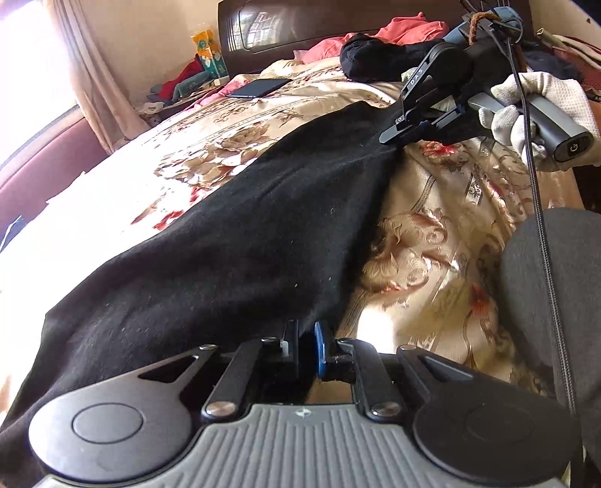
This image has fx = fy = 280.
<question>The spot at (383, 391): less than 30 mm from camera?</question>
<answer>No</answer>
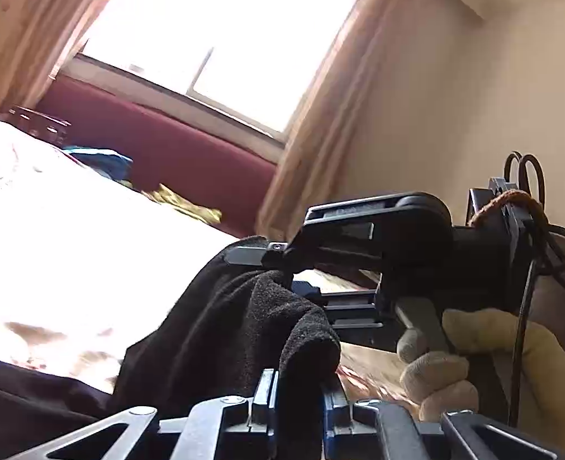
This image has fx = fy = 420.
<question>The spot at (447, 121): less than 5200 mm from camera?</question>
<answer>Yes</answer>
